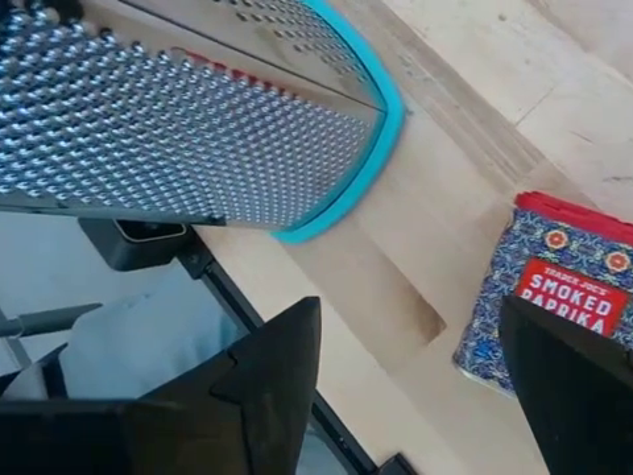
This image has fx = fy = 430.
the smoked paprika tin near [592, 265] left/right of gripper	right
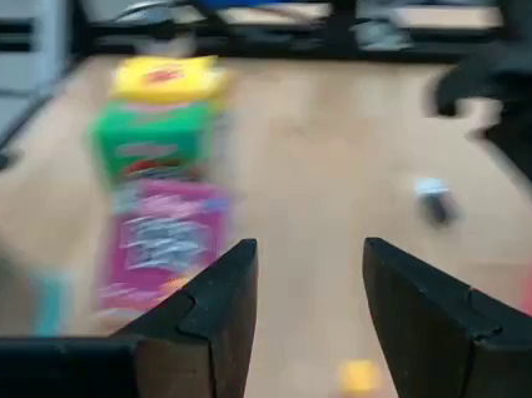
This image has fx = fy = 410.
the yellow cap near [358, 371] left/right of gripper	right
